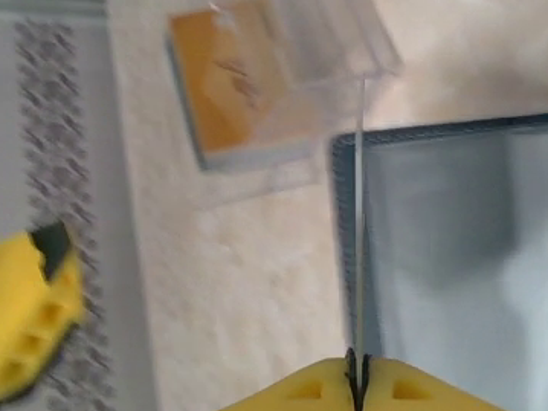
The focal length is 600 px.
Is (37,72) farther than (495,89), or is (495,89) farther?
(37,72)

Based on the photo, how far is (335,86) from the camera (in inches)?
11.95

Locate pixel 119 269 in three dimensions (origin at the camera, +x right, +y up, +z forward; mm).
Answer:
(-190, -79, 793)

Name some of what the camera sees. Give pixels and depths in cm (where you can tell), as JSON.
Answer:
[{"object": "clear plastic box", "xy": [289, 45]}, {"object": "orange credit card", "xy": [231, 78], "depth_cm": 29.6}]

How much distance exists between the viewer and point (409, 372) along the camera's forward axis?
0.279 feet

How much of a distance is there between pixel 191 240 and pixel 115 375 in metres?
0.295

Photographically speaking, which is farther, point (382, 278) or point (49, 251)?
point (49, 251)

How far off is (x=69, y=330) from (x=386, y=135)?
142mm

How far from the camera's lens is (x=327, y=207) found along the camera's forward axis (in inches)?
12.66

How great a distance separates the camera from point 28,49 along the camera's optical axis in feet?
2.701

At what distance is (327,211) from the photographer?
0.322 meters

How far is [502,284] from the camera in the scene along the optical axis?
0.181 metres

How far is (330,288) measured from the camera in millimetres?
327

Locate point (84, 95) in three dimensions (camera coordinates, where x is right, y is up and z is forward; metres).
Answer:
(-0.250, 0.148, 0.836)

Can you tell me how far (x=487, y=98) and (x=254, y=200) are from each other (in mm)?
224

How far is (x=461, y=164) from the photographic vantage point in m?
0.179

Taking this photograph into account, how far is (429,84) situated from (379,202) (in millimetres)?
76

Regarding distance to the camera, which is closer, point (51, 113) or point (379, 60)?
point (379, 60)
